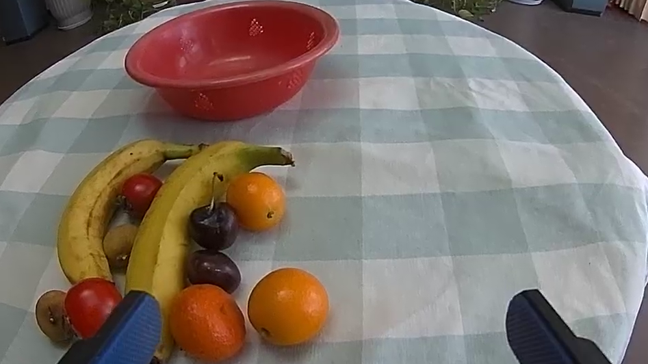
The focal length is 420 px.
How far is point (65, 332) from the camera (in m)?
0.188
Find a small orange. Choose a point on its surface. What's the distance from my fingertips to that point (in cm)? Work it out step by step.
Where the fingertips would meet: at (336, 289), depth ≈ 12.9 cm
Small orange: at (253, 194), depth ≈ 24.7 cm
Forward = object depth − fingertip depth = 24.7 − 12.9 = 11.8 cm
Right of the fingertips ≈ -4.8 cm
Down from the fingertips ≈ -2.4 cm
Distance = √(forward² + right² + down²) = √(11.8² + (-4.8)² + (-2.4)²) = 13.0 cm
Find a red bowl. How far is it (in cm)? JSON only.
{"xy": [237, 58], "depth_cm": 43.8}
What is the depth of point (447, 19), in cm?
52.2
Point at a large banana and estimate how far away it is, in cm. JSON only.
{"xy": [161, 243], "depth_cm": 21.5}
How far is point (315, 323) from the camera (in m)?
0.191
